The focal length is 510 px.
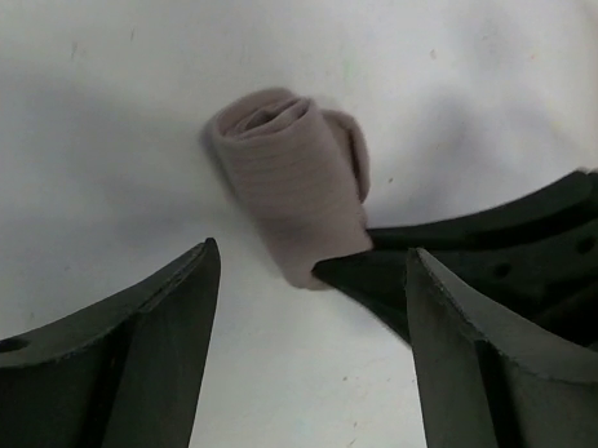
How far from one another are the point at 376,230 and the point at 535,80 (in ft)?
0.68

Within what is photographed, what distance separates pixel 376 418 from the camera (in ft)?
1.15

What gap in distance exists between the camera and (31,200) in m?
0.18

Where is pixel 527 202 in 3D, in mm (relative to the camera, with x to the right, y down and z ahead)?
(99, -9, 212)

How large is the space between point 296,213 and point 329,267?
0.03 metres

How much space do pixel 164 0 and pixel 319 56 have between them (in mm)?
76

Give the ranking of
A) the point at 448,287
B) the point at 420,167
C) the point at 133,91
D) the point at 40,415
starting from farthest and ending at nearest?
the point at 420,167, the point at 133,91, the point at 448,287, the point at 40,415

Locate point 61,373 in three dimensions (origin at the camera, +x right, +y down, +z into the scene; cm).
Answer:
(-3.0, 1.9, 6.7)

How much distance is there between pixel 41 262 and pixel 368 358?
0.676 ft

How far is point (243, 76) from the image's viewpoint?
215 mm

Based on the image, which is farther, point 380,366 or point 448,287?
point 380,366

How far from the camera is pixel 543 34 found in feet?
1.10

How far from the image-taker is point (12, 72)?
167 millimetres

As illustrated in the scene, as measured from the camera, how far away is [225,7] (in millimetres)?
201

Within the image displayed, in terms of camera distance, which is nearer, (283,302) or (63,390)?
(63,390)

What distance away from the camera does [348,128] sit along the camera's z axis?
0.736ft

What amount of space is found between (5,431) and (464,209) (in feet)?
1.05

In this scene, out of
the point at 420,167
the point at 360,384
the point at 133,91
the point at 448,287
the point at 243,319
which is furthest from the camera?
the point at 360,384

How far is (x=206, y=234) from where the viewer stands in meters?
0.23

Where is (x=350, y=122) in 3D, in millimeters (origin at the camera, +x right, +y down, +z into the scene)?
(24, -46, 226)

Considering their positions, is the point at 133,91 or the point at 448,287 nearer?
the point at 448,287

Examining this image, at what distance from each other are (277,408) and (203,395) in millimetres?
52

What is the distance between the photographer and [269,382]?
27.9 cm
